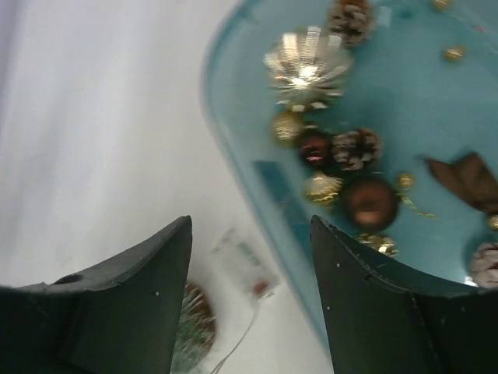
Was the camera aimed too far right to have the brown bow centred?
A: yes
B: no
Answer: B
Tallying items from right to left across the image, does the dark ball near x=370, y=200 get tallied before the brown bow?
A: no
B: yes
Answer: A
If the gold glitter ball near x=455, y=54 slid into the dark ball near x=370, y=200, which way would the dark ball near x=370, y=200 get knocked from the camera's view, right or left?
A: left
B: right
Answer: A
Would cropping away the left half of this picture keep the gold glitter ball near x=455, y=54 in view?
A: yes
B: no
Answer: A
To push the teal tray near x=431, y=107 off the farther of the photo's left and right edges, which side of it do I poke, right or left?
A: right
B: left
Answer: A
